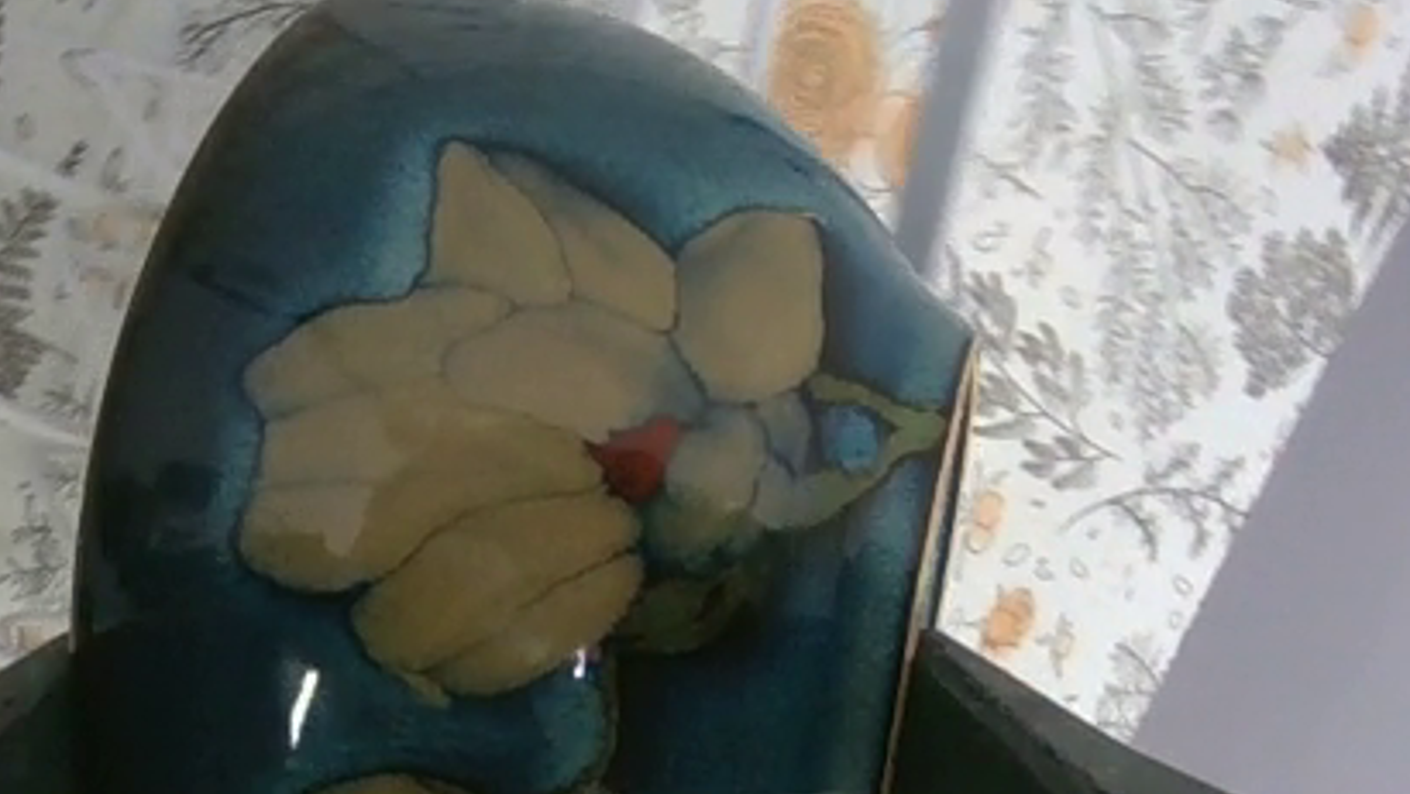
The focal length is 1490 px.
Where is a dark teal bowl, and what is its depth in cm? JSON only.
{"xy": [538, 407], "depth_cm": 11.9}
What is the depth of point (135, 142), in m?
0.256
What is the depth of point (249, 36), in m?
0.262
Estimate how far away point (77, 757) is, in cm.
13.0
